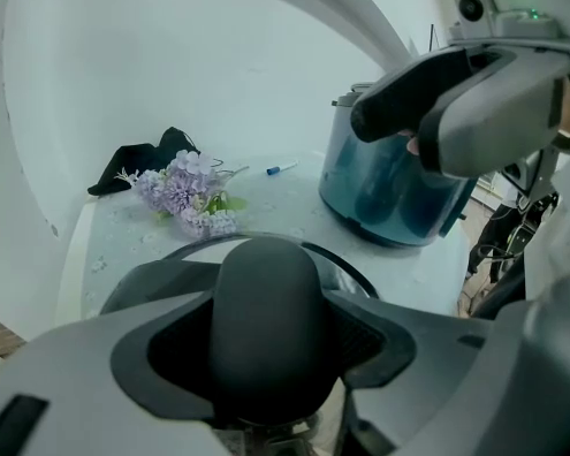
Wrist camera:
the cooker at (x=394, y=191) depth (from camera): 20.0 centimetres.
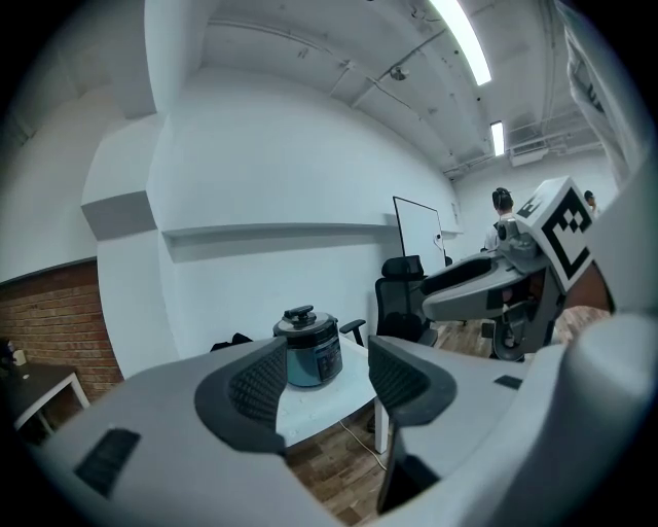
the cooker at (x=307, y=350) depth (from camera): 45.5 centimetres.
